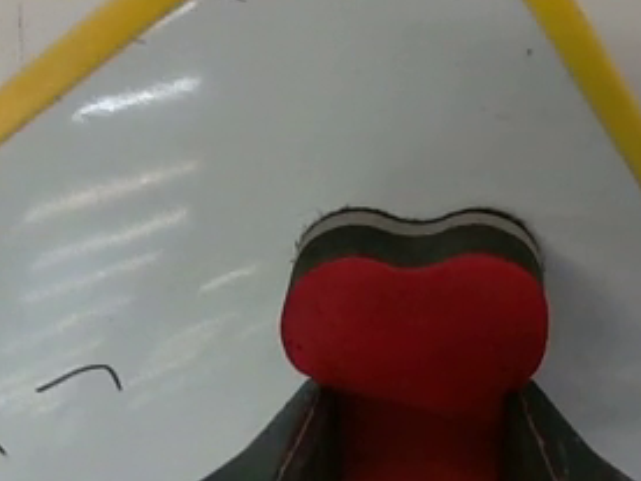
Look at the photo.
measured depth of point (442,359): 13.2 centimetres
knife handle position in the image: Not in frame
